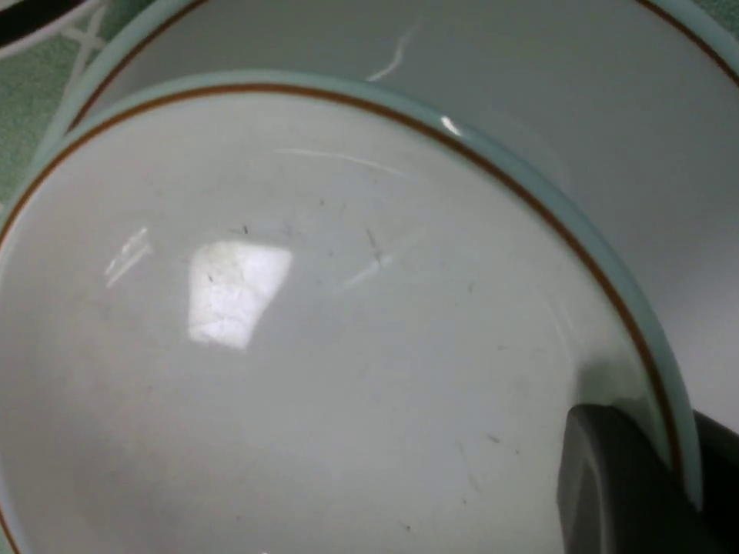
Prompt: Depth to point x=457, y=40, please.
Response: 15.8 centimeters

Prompt: Looking at this photo, what's the depth of point x=676, y=265?
Response: 15.8 centimeters

Prompt: Q: distance between point x=30, y=145 and point x=285, y=418?
Response: 9.9 centimeters

Prompt: Point x=289, y=319 from point x=240, y=208, distance?
Response: 2.1 centimeters

Prompt: Relative to the camera, is point x=30, y=145 nearer than point x=285, y=418?
Response: No

